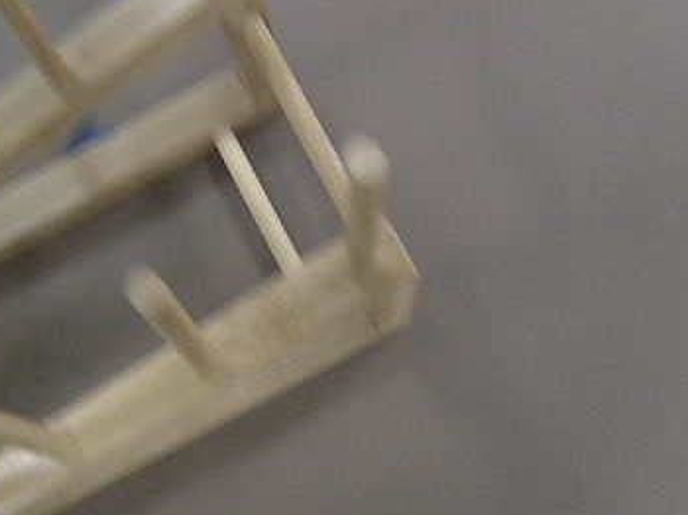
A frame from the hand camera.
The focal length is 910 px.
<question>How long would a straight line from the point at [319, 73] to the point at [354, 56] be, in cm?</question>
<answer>Straight line: 1.6 cm.</answer>
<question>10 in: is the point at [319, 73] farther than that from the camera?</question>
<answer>yes</answer>
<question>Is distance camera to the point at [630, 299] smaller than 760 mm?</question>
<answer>yes</answer>
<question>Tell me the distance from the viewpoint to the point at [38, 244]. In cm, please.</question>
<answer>It's about 35.8 cm away.</answer>
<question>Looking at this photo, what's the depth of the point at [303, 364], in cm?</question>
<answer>It's 33.8 cm away.</answer>
